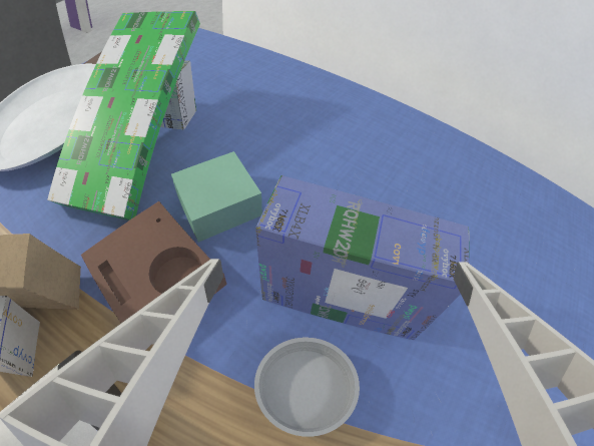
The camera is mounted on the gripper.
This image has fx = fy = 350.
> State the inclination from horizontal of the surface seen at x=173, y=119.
90°
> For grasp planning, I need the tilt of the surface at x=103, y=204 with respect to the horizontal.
27°
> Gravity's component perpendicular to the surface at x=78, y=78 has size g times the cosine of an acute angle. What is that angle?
31°
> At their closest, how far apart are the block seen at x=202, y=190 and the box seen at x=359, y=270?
1.7 inches
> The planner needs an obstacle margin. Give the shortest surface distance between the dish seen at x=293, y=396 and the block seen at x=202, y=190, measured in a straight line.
4.4 inches
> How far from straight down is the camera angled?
37°
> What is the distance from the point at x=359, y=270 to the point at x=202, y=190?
6.0 inches
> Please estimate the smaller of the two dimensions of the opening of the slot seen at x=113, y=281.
0.4 inches
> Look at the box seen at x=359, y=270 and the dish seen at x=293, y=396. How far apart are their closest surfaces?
0.9 inches
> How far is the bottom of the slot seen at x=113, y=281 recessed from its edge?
0.3 inches
